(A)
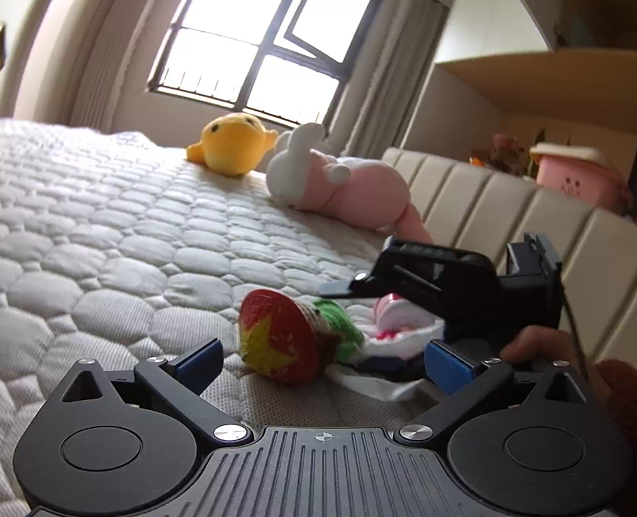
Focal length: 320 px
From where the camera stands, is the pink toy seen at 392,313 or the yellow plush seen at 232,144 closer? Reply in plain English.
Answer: In the comparison between the pink toy seen at 392,313 and the yellow plush seen at 232,144, the closer to the camera is the pink toy.
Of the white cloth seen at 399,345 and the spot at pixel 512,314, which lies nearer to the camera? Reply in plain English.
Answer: Between the spot at pixel 512,314 and the white cloth seen at 399,345, the nearer to the camera turns out to be the spot at pixel 512,314.
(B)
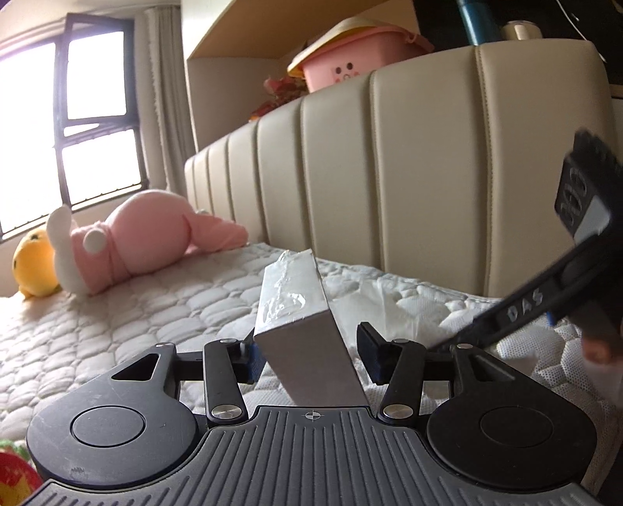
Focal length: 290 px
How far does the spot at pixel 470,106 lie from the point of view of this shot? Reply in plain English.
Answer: The camera sees the spot at pixel 470,106 at a depth of 28.9 centimeters.
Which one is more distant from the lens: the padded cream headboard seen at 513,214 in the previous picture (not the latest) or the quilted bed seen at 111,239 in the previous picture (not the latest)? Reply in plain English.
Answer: Of the padded cream headboard seen at 513,214 in the previous picture (not the latest) and the quilted bed seen at 111,239 in the previous picture (not the latest), the more remote from the camera is the padded cream headboard.
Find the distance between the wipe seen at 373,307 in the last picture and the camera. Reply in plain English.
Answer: The wipe seen at 373,307 in the last picture has a depth from the camera of 34.4 centimeters.
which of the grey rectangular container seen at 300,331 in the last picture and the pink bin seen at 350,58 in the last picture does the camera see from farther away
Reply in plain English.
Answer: Ranking the grey rectangular container seen at 300,331 in the last picture and the pink bin seen at 350,58 in the last picture by depth, the farther comes out as the pink bin.
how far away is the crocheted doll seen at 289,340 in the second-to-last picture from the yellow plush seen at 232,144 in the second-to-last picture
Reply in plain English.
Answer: A straight line from the yellow plush seen at 232,144 in the second-to-last picture to the crocheted doll seen at 289,340 in the second-to-last picture would be 80.3 centimeters long.
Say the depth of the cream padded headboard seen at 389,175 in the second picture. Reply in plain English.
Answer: The picture puts the cream padded headboard seen at 389,175 in the second picture at a depth of 41.8 centimeters.
